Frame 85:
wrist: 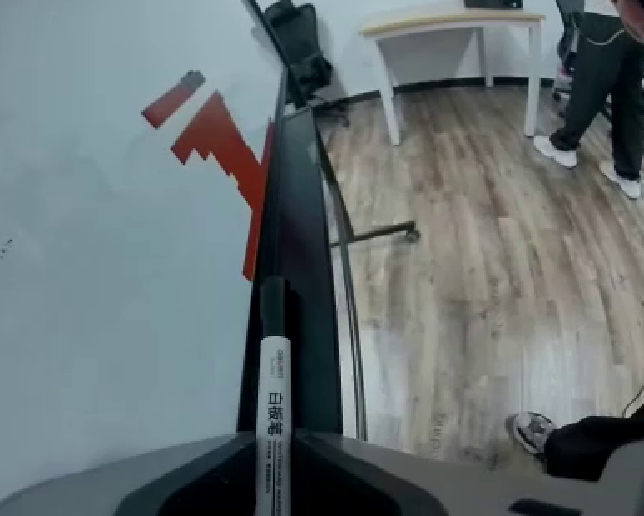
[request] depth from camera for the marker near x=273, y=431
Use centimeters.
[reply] 8.7 centimetres
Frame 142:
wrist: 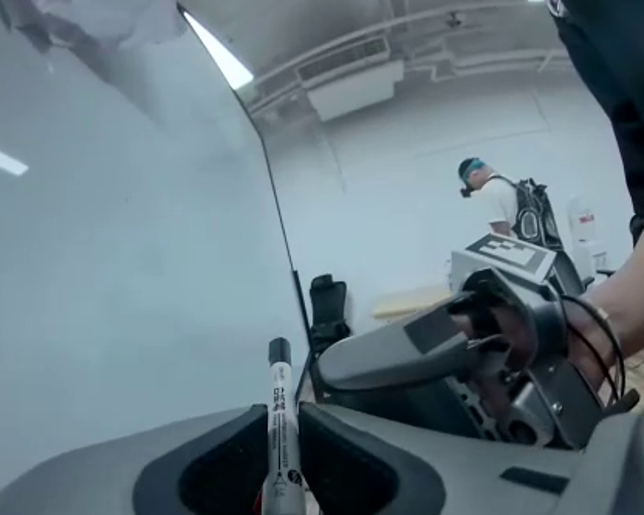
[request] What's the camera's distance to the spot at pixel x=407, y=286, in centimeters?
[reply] 256.7 centimetres
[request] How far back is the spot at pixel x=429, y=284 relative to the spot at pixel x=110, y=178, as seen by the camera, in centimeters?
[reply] 238.2 centimetres
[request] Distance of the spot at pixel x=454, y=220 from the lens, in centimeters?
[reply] 246.4 centimetres
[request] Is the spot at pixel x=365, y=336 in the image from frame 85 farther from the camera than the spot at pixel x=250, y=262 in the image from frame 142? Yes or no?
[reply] yes
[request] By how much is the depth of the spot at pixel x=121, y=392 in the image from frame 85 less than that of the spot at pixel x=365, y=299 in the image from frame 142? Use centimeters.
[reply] 260.5 centimetres
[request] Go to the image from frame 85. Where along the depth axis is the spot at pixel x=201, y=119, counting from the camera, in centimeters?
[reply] 14.2 centimetres
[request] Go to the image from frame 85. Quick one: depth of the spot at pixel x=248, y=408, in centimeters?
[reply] 11.4 centimetres
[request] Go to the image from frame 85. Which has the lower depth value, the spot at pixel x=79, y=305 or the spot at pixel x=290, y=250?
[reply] the spot at pixel x=79, y=305
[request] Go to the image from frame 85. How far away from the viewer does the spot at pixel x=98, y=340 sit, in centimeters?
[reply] 5.1 centimetres
